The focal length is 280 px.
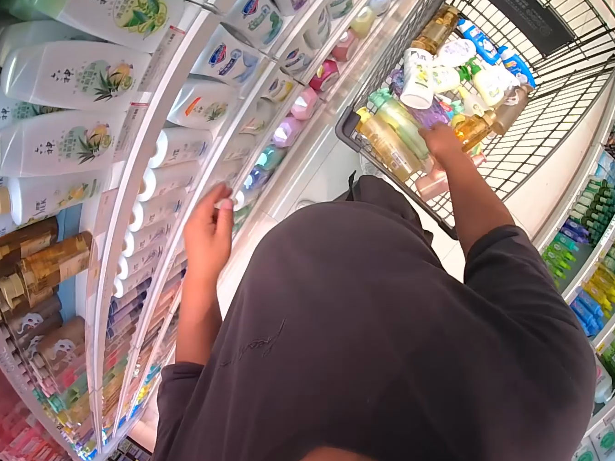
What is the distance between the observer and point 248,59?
0.491m

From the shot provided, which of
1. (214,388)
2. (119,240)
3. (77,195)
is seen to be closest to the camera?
(214,388)

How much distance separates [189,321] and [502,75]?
3.454 feet

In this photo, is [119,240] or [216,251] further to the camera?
[119,240]

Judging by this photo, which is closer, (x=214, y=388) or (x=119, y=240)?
(x=214, y=388)

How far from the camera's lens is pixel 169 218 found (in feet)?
2.151

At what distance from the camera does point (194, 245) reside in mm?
377

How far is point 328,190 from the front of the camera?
143.2cm

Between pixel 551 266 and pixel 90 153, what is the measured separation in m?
1.659

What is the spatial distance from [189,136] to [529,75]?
1009 mm

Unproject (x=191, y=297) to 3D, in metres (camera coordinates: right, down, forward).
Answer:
(-0.170, 0.100, 0.382)

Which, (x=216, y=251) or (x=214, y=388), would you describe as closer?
(x=214, y=388)

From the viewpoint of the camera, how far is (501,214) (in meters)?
0.304

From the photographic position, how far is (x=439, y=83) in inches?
25.31

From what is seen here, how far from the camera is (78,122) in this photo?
0.233 metres

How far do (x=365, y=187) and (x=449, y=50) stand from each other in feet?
1.740

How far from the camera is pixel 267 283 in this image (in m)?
0.314

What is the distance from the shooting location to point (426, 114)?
0.667 metres

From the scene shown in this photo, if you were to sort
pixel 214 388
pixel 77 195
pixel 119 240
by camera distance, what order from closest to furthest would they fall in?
pixel 214 388, pixel 77 195, pixel 119 240

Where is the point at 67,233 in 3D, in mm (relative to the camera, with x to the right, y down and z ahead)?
(-455, 14, 387)

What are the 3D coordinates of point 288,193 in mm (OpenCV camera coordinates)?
(-92, -179, 1370)

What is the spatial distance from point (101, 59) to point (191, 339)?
389 millimetres

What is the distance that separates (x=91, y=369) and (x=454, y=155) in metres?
1.083
